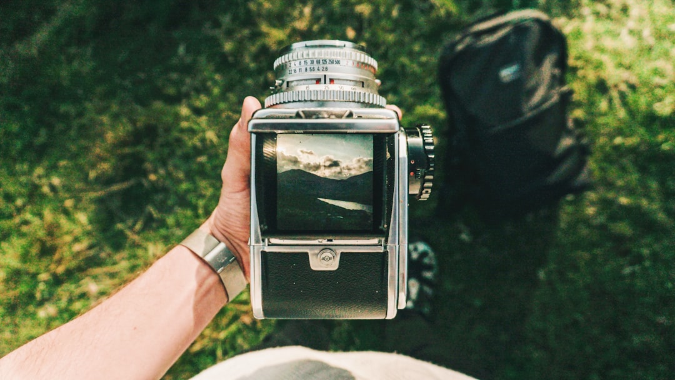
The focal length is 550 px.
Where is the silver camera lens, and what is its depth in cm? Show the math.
Location: (325, 76)
Edges: (277, 76), (374, 76)
Span in pixels = 374 - 277 = 97 px
Actual span ≈ 6.0 cm
Depth = focal length × actual span / span in pixels = 550 × 6.0 / 97 = 34.0 cm
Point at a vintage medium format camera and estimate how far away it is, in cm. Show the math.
Location: (331, 188)
Edges: (331, 318), (334, 40)
Span in pixels = √((334 - 331)² + (318 - 40)²) = 278 px
Actual span ≈ 16.6 cm
Depth = focal length × actual span / span in pixels = 550 × 16.6 / 278 = 32.8 cm
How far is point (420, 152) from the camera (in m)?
0.341
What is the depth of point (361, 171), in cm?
32.2
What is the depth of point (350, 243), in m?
0.334
